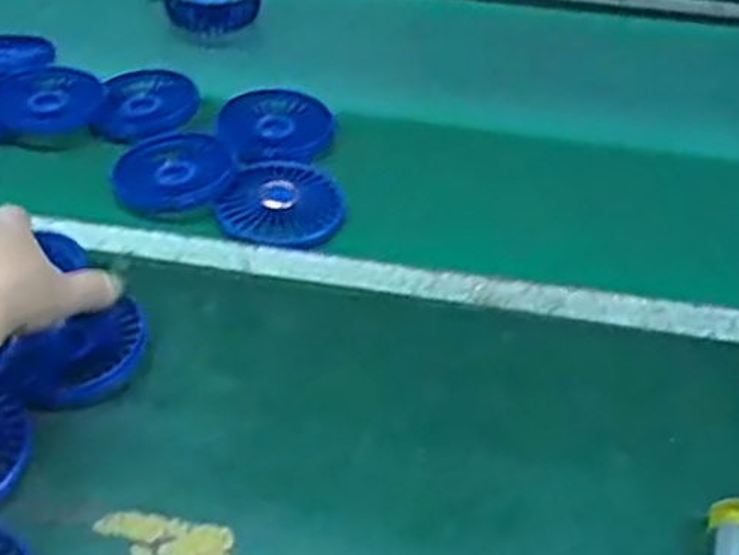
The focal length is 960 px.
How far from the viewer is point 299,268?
0.599 m

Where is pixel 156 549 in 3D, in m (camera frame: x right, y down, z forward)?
(-0.102, 0.130, 0.449)

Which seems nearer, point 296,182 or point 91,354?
point 91,354

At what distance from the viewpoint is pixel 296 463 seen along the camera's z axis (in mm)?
491

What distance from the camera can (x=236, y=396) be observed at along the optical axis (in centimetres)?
51.4

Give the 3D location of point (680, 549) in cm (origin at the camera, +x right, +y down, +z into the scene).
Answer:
(15.0, 13.2, 47.6)

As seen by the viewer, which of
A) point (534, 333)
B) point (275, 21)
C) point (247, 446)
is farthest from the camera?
point (275, 21)

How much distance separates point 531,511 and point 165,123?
1.279 feet

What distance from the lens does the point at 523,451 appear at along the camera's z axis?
51.5cm

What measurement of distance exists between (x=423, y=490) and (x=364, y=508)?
3.3 cm

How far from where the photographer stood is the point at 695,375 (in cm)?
55.3

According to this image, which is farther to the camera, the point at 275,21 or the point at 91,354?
the point at 275,21

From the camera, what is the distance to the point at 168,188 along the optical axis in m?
0.643

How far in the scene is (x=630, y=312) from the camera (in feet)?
1.963

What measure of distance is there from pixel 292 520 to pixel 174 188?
0.884 feet

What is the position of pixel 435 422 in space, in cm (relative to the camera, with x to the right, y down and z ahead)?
(3.5, 7.8, 52.1)

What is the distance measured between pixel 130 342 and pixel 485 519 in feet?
0.695

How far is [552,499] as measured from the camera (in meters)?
0.498

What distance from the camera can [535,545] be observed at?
0.475 m

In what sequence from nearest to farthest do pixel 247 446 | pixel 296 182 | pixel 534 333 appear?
pixel 247 446, pixel 534 333, pixel 296 182

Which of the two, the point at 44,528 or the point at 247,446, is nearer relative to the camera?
the point at 44,528

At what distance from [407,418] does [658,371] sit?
14.8cm

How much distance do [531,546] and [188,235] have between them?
0.288 metres
